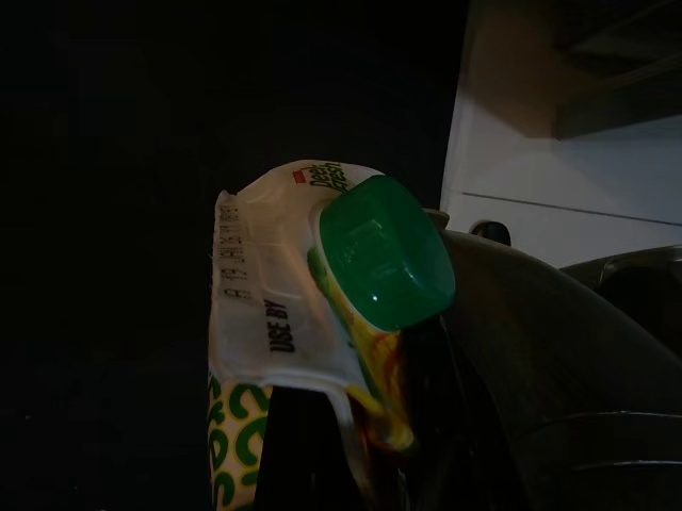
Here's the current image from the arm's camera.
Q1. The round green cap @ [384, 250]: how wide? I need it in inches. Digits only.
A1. 0.8

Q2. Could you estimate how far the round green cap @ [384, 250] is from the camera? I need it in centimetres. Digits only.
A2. 6.9

